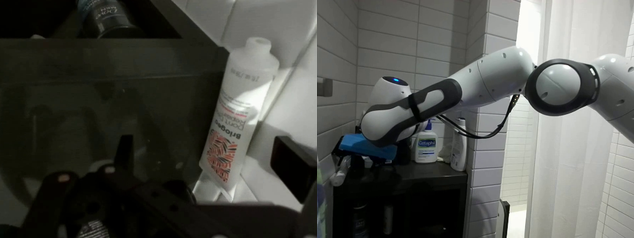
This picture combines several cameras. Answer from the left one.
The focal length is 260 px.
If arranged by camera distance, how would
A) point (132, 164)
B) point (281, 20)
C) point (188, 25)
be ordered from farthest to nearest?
point (188, 25) > point (281, 20) > point (132, 164)

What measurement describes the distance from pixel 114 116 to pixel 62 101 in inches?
1.36

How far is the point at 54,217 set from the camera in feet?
0.280

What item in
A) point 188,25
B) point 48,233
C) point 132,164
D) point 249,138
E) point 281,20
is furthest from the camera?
point 188,25

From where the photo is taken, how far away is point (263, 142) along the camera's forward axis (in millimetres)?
181

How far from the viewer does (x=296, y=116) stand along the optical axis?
15.5 centimetres

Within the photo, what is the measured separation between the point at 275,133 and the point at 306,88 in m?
0.036

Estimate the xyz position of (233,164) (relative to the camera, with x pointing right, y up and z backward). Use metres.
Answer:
(0.055, -0.033, -0.192)

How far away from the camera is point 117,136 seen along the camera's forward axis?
18.6cm

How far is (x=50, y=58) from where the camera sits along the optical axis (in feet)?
0.515

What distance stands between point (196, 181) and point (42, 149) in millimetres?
162

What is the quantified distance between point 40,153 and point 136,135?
0.218 feet

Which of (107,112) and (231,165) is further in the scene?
(231,165)

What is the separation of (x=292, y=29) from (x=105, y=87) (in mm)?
114

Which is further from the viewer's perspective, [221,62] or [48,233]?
[221,62]

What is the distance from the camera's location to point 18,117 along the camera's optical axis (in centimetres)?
14.7

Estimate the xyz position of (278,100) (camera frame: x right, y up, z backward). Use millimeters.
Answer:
(77, 12, -166)

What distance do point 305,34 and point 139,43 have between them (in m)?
0.108

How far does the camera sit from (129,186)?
0.099 metres

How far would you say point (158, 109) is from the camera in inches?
7.14

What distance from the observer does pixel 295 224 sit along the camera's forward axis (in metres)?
0.076

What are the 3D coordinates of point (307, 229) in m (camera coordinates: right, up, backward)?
(0.042, -0.031, -0.073)

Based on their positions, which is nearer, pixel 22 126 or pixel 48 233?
pixel 48 233
